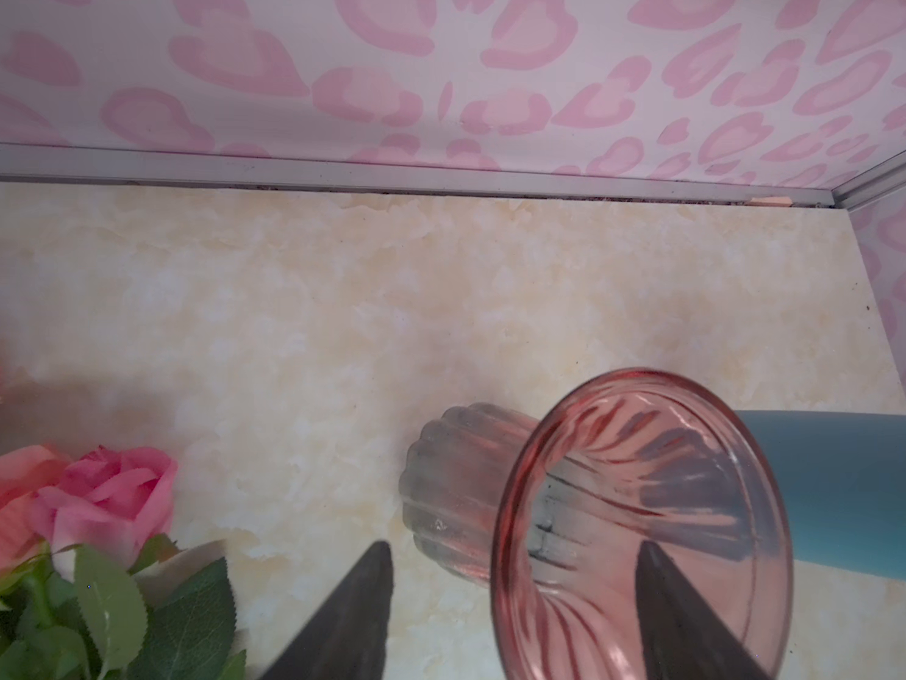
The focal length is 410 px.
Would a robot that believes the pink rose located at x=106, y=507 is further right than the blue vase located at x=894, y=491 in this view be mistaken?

yes

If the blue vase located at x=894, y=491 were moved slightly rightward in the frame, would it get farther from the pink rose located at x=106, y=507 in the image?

yes

